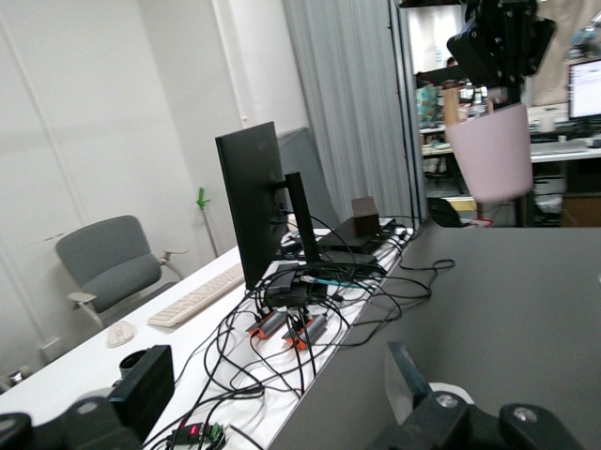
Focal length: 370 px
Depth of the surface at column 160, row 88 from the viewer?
8.0 feet
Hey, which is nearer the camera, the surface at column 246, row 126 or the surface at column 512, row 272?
the surface at column 512, row 272
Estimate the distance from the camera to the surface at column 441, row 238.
3.8 feet
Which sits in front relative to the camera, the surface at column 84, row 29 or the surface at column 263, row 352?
the surface at column 263, row 352
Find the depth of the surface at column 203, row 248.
8.9 feet
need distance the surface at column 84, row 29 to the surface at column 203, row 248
5.0 feet
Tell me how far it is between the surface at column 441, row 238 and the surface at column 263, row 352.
2.2 feet
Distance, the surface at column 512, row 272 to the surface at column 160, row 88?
7.8 feet
